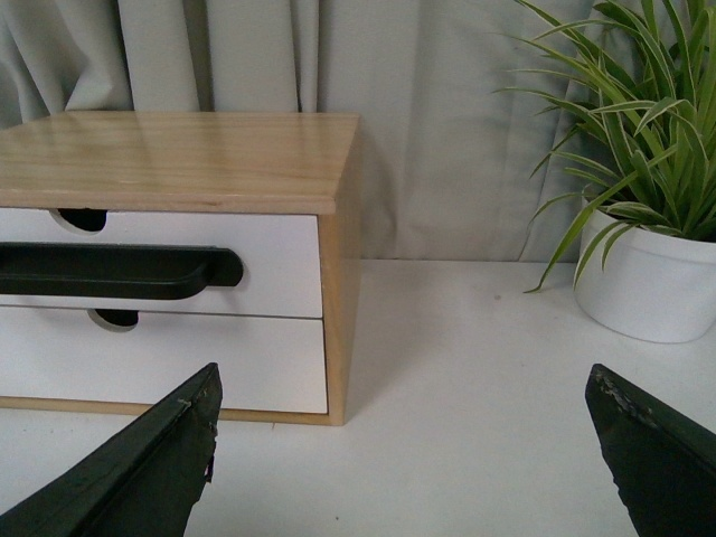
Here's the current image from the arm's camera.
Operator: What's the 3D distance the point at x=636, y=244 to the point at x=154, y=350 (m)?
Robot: Approx. 0.449 meters
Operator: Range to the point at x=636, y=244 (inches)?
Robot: Approx. 17.0 inches
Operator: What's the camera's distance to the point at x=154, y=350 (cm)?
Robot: Approx. 34.7 centimeters
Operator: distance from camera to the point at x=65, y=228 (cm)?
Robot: Approx. 30.0 centimeters
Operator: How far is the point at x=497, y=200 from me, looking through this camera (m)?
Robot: Approx. 0.583 meters
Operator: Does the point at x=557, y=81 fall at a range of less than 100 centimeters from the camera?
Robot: Yes
